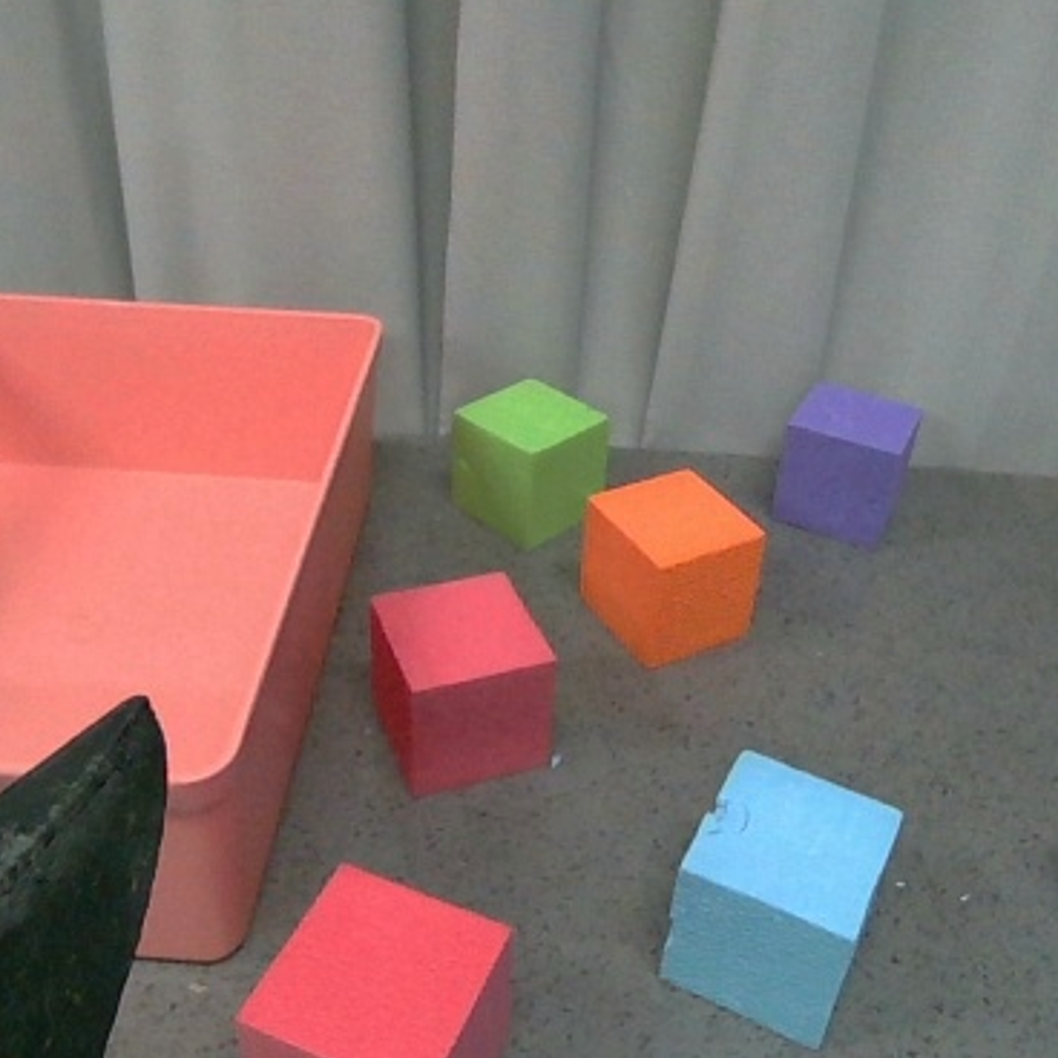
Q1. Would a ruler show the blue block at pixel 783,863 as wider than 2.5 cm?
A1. Yes

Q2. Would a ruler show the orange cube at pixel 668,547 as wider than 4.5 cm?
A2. Yes

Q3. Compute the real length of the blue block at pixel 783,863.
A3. 8.3 cm

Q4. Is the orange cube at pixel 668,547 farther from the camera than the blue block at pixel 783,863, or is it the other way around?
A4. The orange cube

